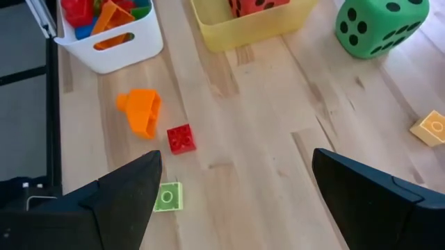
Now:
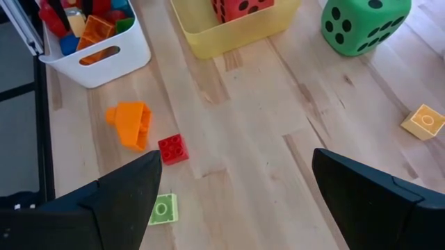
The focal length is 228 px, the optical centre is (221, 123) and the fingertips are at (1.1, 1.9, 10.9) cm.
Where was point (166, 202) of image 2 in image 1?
[172, 190]
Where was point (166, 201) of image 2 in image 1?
[172, 189]
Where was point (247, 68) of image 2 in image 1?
[258, 64]
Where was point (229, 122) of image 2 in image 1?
[238, 116]
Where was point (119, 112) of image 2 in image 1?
[130, 99]
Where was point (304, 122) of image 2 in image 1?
[313, 121]
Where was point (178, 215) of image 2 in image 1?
[183, 203]
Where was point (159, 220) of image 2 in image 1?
[164, 207]
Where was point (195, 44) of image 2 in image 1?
[208, 36]
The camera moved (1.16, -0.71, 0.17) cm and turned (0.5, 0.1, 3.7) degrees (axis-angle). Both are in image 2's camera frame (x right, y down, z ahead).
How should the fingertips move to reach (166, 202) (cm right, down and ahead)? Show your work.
In image 1: (172, 190)
Lens distortion: small
With the camera's turn undone = (172, 190) rotated by (-0.5, -0.1, -3.7) degrees = (176, 195)
Parallax in x = 176 - 166 = 10 px
Pixels from centre = 176 - 221 = -45 px
Depth = (focal length * move right - pixels from centre * move ahead) / parallax = (228 * 1.16 - (-45) * 0.17) / 10 = (264.48 - (-7.65)) / 10 = 272.13 / 10 = 27.2 cm
Right of the camera = (x - centre x) * depth / focal length = (166 - 221) * 27.2 / 228 = -6.6 cm
Down from the camera = (y - centre y) * depth / focal length = (202 - 123) * 27.2 / 228 = 9.4 cm
Offset = (right, down, depth) - fingertips = (-6.6, 9.4, 27.2) - (1.1, 1.9, 10.9) = (-7.7, 7.5, 16.3) cm
If I closed now, would that point be between the fingertips? no
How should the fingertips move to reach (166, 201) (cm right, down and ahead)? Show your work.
In image 1: (172, 189)
Lens distortion: small
With the camera's turn undone = (172, 189) rotated by (-0.5, -0.1, -3.7) degrees = (176, 194)
Parallax in x = 176 - 166 = 10 px
Pixels from centre = 176 - 221 = -45 px
Depth = (focal length * move right - pixels from centre * move ahead) / parallax = (228 * 1.16 - (-45) * 0.17) / 10 = (264.48 - (-7.65)) / 10 = 272.13 / 10 = 27.2 cm
Right of the camera = (x - centre x) * depth / focal length = (166 - 221) * 27.2 / 228 = -6.6 cm
Down from the camera = (y - centre y) * depth / focal length = (201 - 123) * 27.2 / 228 = 9.3 cm
Offset = (right, down, depth) - fingertips = (-6.6, 9.3, 27.2) - (1.1, 1.9, 10.9) = (-7.7, 7.4, 16.3) cm
If I closed now, would that point be between the fingertips? no
